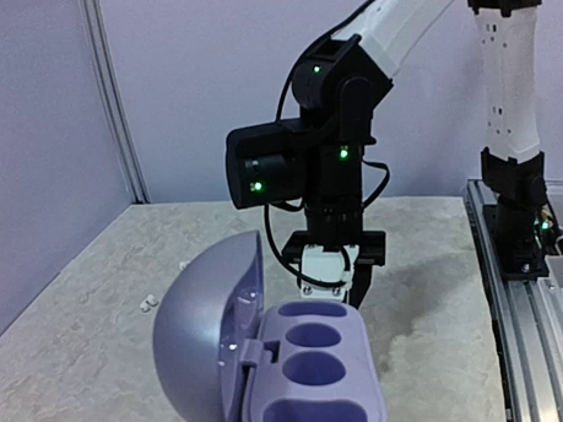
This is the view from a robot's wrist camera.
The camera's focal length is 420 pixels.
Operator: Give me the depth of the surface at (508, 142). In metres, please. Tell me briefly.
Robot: The surface at (508, 142) has a depth from the camera of 0.455 m.
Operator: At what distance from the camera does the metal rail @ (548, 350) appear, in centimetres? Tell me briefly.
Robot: The metal rail @ (548, 350) has a depth from the camera of 37.0 cm.
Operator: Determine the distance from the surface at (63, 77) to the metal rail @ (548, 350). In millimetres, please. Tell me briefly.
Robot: A string stretched from the surface at (63, 77) to the metal rail @ (548, 350) would measure 907 mm.
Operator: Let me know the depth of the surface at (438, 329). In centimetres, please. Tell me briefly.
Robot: The camera sees the surface at (438, 329) at a depth of 44.0 cm.
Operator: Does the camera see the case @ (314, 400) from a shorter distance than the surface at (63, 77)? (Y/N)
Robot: Y
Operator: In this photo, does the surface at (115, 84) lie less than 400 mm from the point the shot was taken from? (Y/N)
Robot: N
